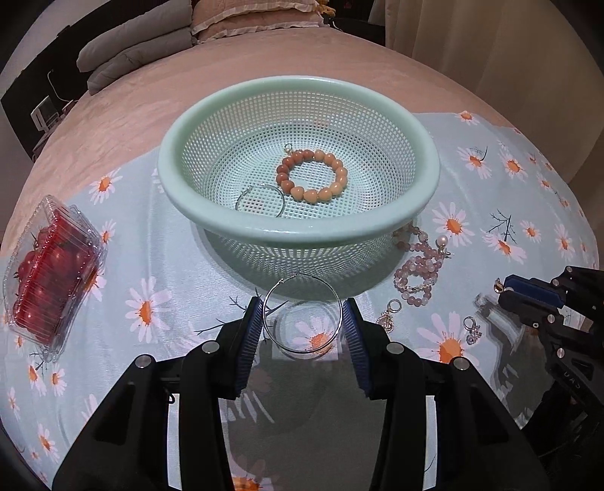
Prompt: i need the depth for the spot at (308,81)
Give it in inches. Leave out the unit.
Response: 7.9

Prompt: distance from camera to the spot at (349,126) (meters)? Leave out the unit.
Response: 0.224

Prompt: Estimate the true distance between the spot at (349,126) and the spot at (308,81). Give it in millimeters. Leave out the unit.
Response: 67

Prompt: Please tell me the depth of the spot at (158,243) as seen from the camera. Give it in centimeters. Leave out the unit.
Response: 18.0

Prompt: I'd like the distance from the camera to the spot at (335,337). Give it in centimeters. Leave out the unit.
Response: 15.4

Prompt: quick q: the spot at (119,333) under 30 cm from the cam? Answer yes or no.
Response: Yes

